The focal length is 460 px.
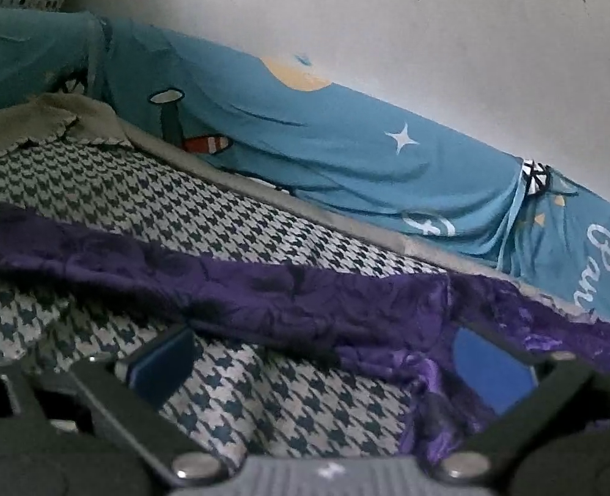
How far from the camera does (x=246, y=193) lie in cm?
59.8

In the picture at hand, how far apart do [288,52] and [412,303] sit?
0.45 metres

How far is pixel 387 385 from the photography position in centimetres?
36.6

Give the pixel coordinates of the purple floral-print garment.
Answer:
(258, 292)

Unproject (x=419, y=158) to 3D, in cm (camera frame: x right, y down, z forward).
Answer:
(15.9, -12.4, 61.3)

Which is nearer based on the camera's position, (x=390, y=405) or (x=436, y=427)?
(x=436, y=427)

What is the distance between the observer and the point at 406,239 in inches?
24.08

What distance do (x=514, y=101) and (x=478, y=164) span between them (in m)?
0.14

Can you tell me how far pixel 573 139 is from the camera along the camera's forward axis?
0.63 metres

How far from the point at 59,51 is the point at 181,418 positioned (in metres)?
0.54

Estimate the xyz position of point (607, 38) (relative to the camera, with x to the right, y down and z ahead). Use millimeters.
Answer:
(491, -337, 563)

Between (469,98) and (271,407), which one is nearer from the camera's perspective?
(271,407)

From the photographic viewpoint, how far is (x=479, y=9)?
597 mm

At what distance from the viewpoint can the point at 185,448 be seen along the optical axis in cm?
6.7

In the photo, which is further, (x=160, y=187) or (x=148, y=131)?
(x=148, y=131)

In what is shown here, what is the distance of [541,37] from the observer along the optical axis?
1.939 ft

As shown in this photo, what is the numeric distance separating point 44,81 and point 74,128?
3.38 inches

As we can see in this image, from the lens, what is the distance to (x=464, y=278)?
1.653 feet
